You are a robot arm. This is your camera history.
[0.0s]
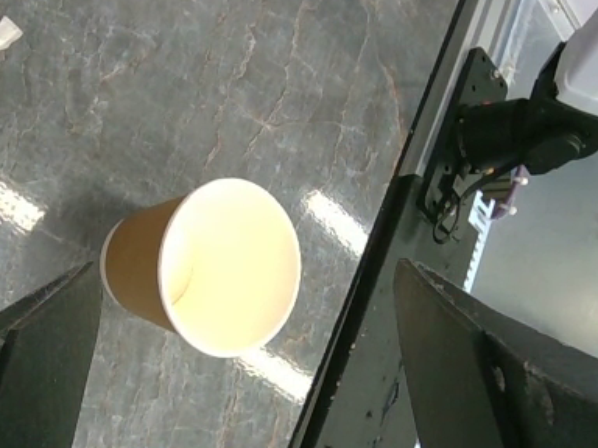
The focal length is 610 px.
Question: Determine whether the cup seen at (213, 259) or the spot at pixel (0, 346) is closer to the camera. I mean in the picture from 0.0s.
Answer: The spot at pixel (0, 346)

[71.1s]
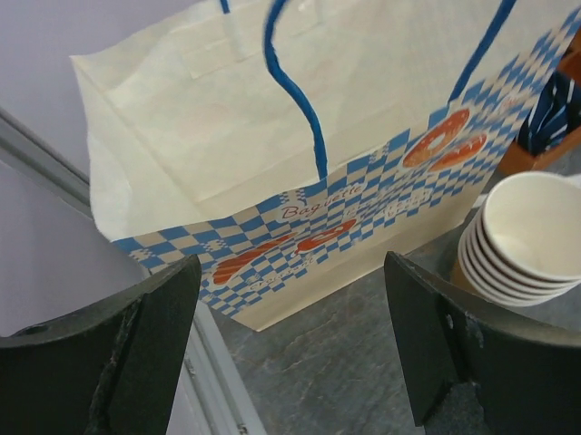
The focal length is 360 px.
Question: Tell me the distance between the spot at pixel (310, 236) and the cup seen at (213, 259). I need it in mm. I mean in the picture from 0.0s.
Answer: 116 mm

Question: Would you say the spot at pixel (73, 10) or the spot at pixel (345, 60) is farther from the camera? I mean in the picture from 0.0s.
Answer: The spot at pixel (345, 60)

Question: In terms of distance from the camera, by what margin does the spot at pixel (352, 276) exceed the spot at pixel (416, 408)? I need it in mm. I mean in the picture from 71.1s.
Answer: 293 mm

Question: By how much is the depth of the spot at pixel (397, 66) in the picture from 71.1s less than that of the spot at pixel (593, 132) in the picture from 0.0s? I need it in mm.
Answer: 119 mm

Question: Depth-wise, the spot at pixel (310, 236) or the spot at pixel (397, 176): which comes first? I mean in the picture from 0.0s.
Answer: The spot at pixel (310, 236)

